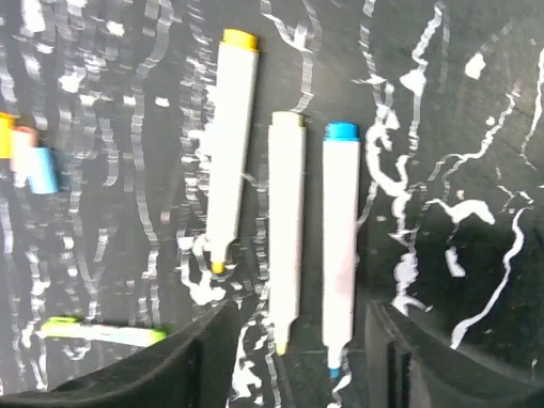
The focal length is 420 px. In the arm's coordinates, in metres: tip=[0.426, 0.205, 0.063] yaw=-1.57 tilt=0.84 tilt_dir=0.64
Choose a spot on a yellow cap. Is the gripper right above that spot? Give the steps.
Yellow cap: at (234, 37)
Going straight down, the gripper lands at: (345, 286)
Offset right in the image ≈ -0.051 m
Offset up in the image ≈ 0.100 m
Image right, in the arm's axes = (cos(yaw), sin(yaw)) = (cos(-1.57), sin(-1.57)) = (0.001, -1.000)
Image up, in the arm's axes = (-sin(yaw), cos(yaw)) = (1.000, 0.001)
Move = offset right × image right + offset up × image up = -0.051 × (0.001, -1.000) + 0.100 × (1.000, 0.001) = (0.100, 0.051) m
New position = tip + move = (0.426, 0.205) + (0.100, 0.051) = (0.526, 0.256) m
Length of the move = √(0.100² + 0.051²) = 0.112 m
Lined up (within 0.02 m)? 0.112 ≥ 0.02, so no
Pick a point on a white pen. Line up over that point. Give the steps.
White pen: at (341, 141)
Going straight down, the gripper lands at: (345, 286)
Offset right in the image ≈ -0.001 m
Offset up in the image ≈ 0.058 m
Image right, in the arm's axes = (cos(yaw), sin(yaw)) = (cos(-1.57), sin(-1.57)) = (0.001, -1.000)
Image up, in the arm's axes = (-sin(yaw), cos(yaw)) = (1.000, 0.001)
Move = offset right × image right + offset up × image up = -0.001 × (0.001, -1.000) + 0.058 × (1.000, 0.001) = (0.058, 0.001) m
New position = tip + move = (0.426, 0.205) + (0.058, 0.001) = (0.484, 0.206) m
Length of the move = √(0.058² + 0.001²) = 0.058 m
Lined up already (within 0.02 m)? 0.058 ≥ 0.02, so no
